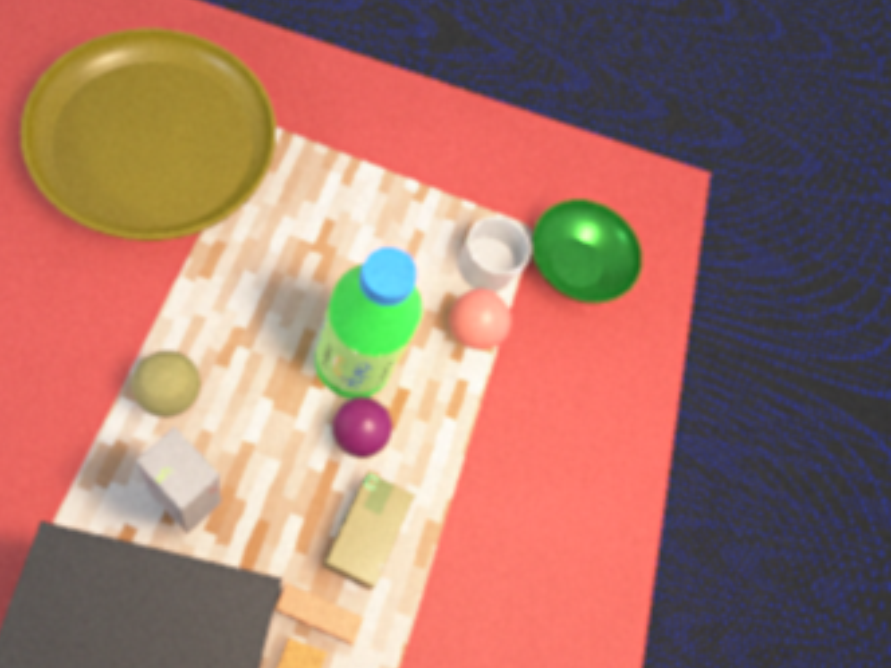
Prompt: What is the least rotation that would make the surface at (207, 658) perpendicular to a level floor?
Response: approx. 90°

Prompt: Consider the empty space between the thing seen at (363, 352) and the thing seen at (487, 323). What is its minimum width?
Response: approx. 4.1 cm

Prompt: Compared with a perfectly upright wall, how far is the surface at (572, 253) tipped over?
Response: approx. 89°

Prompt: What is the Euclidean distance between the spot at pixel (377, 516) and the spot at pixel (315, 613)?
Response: approx. 6.7 cm

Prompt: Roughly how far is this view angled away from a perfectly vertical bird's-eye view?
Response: approx. 24°

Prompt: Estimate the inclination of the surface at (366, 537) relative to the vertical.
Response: approx. 90°

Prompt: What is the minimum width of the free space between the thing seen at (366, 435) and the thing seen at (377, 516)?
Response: approx. 0.9 cm

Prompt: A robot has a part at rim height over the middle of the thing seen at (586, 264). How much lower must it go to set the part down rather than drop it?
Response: approx. 2.2 cm

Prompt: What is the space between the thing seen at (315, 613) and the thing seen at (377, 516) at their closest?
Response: approx. 1.7 cm

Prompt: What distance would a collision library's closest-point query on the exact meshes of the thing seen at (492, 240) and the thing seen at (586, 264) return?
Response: approx. 0.7 cm

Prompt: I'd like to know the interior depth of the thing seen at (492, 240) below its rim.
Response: approx. 3.0 cm

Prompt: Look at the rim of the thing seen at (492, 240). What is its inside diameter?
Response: approx. 4.3 cm

